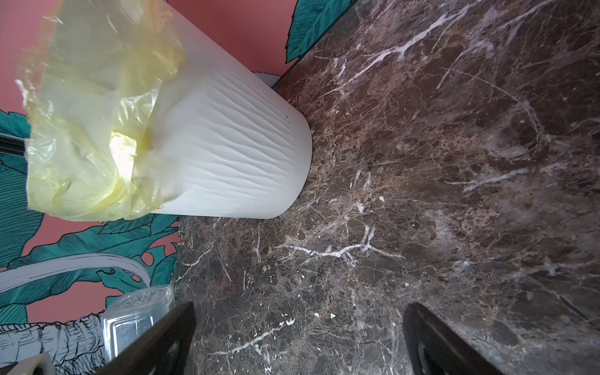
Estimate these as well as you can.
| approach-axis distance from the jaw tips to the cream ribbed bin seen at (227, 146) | 18.6 cm |
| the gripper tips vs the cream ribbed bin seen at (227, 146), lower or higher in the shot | Lower |
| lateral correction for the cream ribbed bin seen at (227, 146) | Left |
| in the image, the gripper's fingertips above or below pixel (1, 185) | Below |
